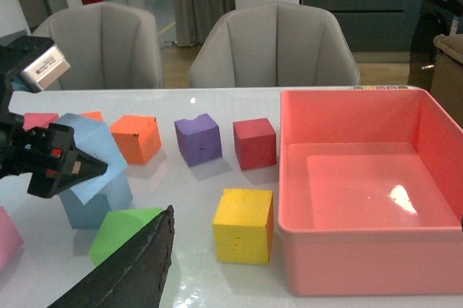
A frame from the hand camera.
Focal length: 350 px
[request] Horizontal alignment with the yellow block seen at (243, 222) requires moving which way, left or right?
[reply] left
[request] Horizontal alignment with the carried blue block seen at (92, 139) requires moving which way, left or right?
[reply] left
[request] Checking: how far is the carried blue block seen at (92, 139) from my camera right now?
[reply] approx. 38.3 cm
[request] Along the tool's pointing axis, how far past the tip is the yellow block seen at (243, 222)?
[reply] approx. 20.3 cm
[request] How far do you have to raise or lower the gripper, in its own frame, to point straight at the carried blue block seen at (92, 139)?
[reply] down by 12.4 cm
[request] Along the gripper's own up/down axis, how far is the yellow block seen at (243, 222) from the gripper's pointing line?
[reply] down by 19.8 cm
